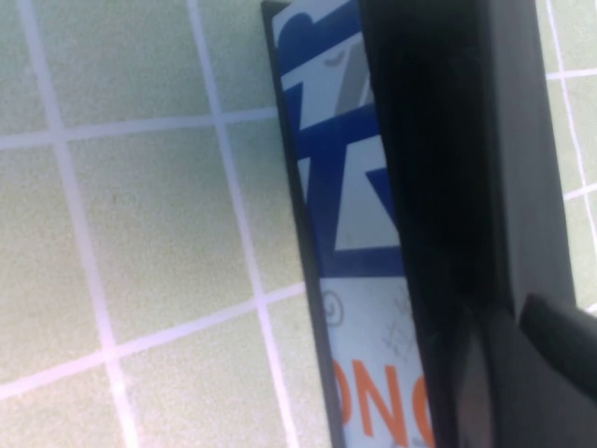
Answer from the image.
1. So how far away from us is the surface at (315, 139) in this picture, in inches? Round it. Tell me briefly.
In camera coordinates, the surface at (315, 139) has a depth of 6 inches.
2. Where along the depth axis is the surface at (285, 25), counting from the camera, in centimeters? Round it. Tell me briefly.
The distance between the lens and the surface at (285, 25) is 15 centimeters.
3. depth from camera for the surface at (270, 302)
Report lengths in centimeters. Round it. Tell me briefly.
The surface at (270, 302) lies at roughly 15 centimeters from the camera.
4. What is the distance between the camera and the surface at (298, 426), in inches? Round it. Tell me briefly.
From where the picture was taken, the surface at (298, 426) is about 6 inches away.
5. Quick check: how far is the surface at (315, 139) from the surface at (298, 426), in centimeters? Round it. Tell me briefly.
Going straight from the surface at (315, 139) to the surface at (298, 426) covers 8 centimeters.
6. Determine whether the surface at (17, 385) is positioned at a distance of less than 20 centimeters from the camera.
yes
